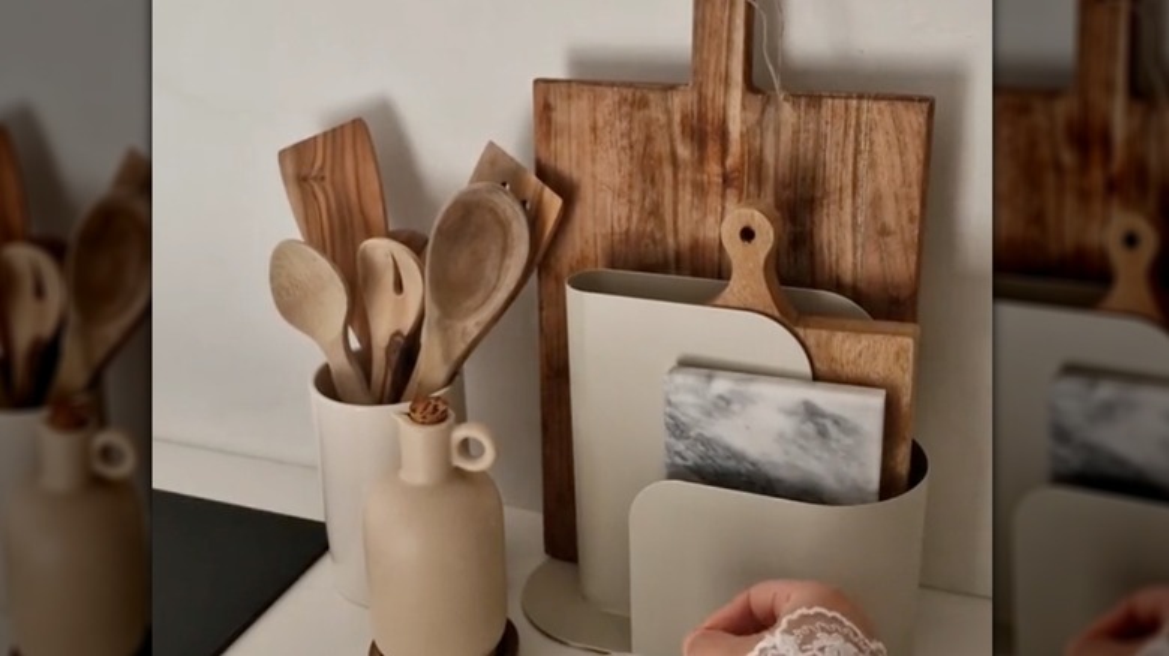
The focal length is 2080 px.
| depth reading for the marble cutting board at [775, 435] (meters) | 1.4 |
